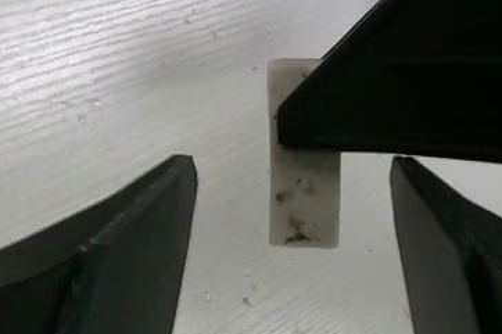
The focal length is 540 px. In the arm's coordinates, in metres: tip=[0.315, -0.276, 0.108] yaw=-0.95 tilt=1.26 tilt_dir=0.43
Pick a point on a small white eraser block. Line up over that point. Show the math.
Small white eraser block: at (304, 176)
Going straight down, the gripper lands at: (291, 166)
Offset right in the picture: about 0.005 m
Offset up in the picture: about -0.002 m
Picture right, in the arm's axes = (cos(yaw), sin(yaw)) = (cos(-0.95), sin(-0.95)) = (0.582, -0.813)
Picture up, in the arm's axes = (-sin(yaw), cos(yaw)) = (0.813, 0.582)
Move = offset right * picture right + offset up * picture up = 0.005 * (0.582, -0.813) + (-0.002) * (0.813, 0.582) = (0.001, -0.005) m
Target = tip + move = (0.315, -0.276) + (0.001, -0.005) = (0.316, -0.281) m
Distance to move = sqrt(0.001^2 + (-0.005)^2) = 0.005 m
Lined up before moving (within 0.02 m)? 0.005 < 0.02, so yes
